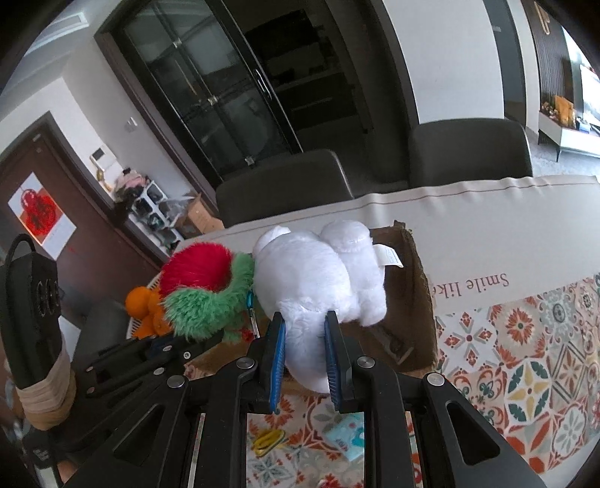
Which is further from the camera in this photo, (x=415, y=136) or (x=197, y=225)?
(x=197, y=225)

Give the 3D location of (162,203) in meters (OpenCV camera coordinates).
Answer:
(-1.105, -0.434, 1.535)

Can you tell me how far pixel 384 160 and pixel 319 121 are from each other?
1776mm

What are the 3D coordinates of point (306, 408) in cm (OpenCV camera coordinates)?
(0.4, 21.0, 27.6)

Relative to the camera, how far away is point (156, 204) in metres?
1.520

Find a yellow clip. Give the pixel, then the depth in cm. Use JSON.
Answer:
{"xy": [268, 439], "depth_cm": 24.4}

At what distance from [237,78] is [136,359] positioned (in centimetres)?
143.7

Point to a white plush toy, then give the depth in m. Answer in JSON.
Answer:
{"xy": [319, 289], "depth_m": 0.114}

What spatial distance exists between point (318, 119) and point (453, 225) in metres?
2.982

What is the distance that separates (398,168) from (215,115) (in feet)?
4.315

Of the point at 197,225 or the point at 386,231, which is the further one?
the point at 197,225

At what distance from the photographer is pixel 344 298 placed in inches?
4.67

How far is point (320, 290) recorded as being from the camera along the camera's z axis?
0.373ft

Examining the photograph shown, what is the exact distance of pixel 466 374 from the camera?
0.218 m

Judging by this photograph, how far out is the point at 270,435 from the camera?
0.248 meters

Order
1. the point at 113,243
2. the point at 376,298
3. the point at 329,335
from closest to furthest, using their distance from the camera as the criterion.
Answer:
the point at 329,335, the point at 376,298, the point at 113,243

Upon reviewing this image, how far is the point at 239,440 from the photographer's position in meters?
0.047

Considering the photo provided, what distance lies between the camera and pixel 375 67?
94.4cm

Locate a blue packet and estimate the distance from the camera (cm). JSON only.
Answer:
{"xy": [345, 436], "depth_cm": 21.2}

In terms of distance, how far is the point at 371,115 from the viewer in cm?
122.0

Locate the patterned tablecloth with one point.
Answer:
(525,357)
